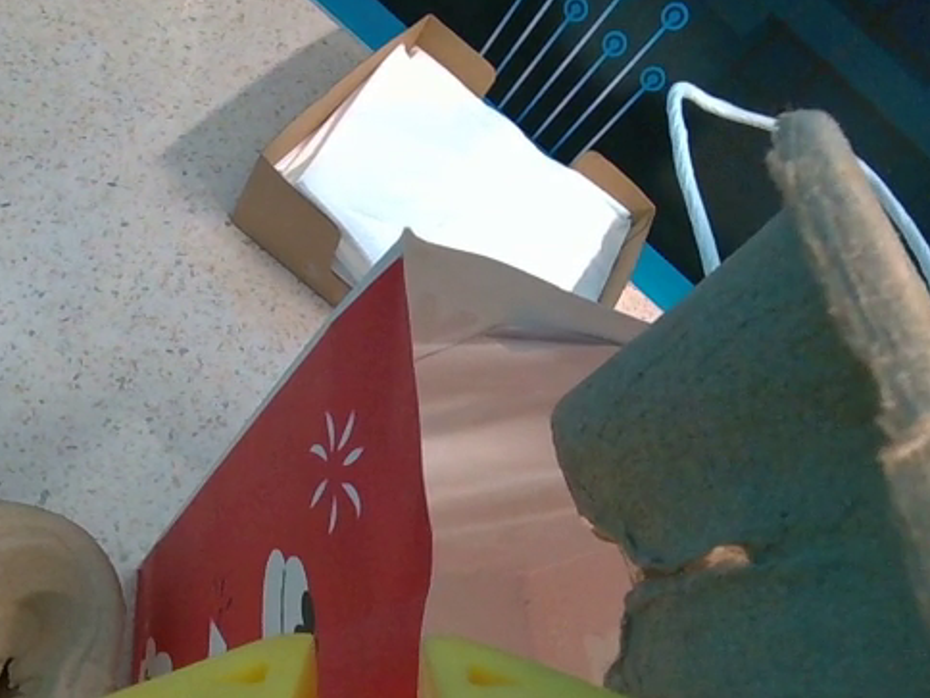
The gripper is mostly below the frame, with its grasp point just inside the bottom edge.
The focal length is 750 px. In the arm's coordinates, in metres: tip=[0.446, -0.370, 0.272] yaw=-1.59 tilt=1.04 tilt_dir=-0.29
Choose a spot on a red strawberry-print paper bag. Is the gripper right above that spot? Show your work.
Red strawberry-print paper bag: at (389, 504)
Spot straight below the gripper: (341, 681)
Error right in the image ≈ 0.004 m
Error up in the image ≈ 0.023 m
Image right, in the arm's axes = (cos(yaw), sin(yaw)) = (cos(-1.59), sin(-1.59)) = (-0.019, -1.000)
Image up, in the arm's axes = (-sin(yaw), cos(yaw)) = (1.000, -0.019)
Move = error right × image right + error up × image up = 0.004 × (-0.019, -1.000) + 0.023 × (1.000, -0.019) = (0.023, -0.004) m
New position = tip + move = (0.446, -0.370) + (0.023, -0.004) = (0.469, -0.374) m
Length of the move = √(0.023² + (-0.004)²) = 0.023 m
Lined up (within 0.02 m)? 0.023 ≥ 0.02, so no
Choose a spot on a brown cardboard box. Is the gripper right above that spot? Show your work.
Brown cardboard box: at (273, 214)
Spot straight below the gripper: (341, 681)
Error right in the image ≈ 0.039 m (measured in the arm's xy plane; from this camera angle, the point appears left of the landing spot)
Error up in the image ≈ 0.271 m
Image right, in the arm's axes = (cos(yaw), sin(yaw)) = (cos(-1.59), sin(-1.59)) = (-0.019, -1.000)
Image up, in the arm's axes = (-sin(yaw), cos(yaw)) = (1.000, -0.019)
Move = error right × image right + error up × image up = 0.039 × (-0.019, -1.000) + 0.271 × (1.000, -0.019) = (0.270, -0.044) m
New position = tip + move = (0.446, -0.370) + (0.270, -0.044) = (0.716, -0.414) m
Length of the move = √(0.270² + (-0.044)²) = 0.274 m
Lined up (within 0.02 m)? 0.274 ≥ 0.02, so no
